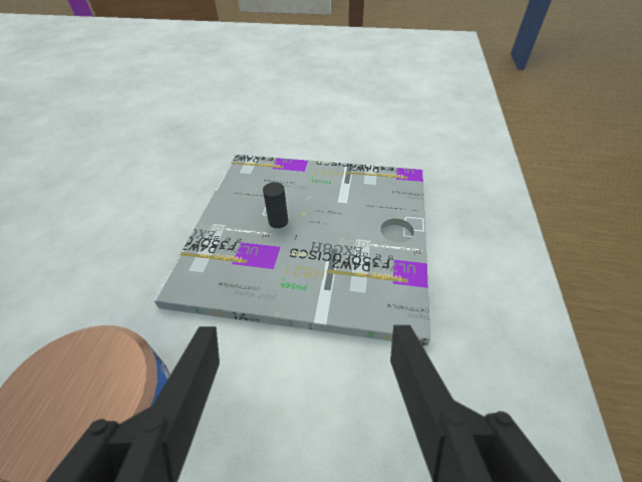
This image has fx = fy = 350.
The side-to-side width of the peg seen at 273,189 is 17 mm.
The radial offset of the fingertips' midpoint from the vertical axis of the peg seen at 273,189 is 145 mm.
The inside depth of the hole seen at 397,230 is 8 mm.
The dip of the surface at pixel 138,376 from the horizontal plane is 0 deg.
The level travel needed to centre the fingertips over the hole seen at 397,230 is 147 mm.
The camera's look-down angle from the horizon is 48 deg.
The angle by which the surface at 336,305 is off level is 0 deg.
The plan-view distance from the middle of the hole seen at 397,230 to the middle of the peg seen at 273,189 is 100 mm.
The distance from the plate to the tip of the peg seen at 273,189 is 35 mm.
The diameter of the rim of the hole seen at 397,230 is 27 mm.
